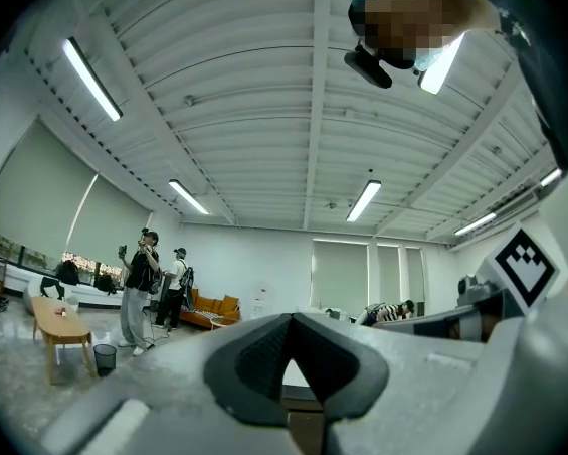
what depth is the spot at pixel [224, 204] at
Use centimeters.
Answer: 317 cm
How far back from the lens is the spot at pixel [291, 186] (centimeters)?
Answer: 246 cm
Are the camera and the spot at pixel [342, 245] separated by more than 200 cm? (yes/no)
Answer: yes
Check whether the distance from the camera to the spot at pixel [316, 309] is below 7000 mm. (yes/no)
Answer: yes
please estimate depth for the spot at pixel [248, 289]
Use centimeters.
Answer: 324 cm
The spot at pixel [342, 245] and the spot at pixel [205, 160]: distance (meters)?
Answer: 3.37 m
